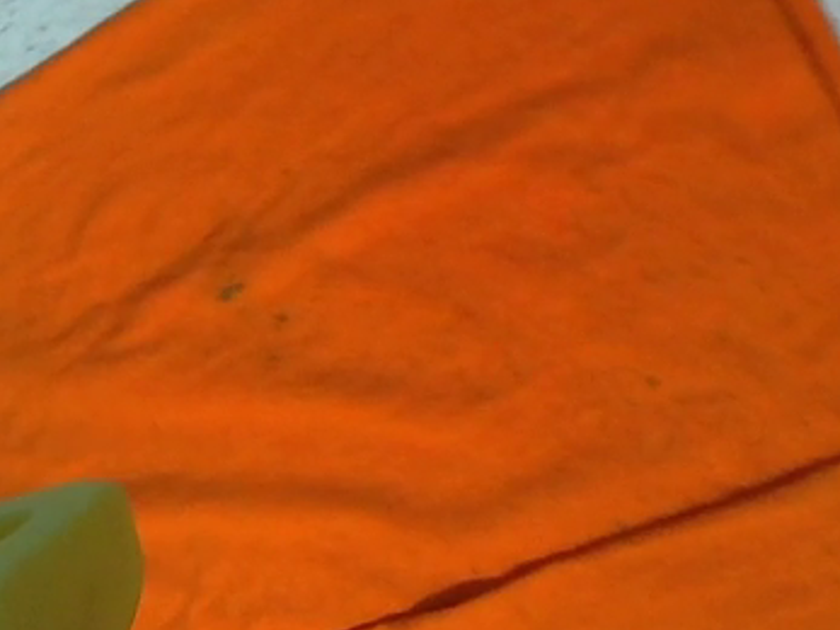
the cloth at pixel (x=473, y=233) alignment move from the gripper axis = 0.016 m to the left / 0.079 m down
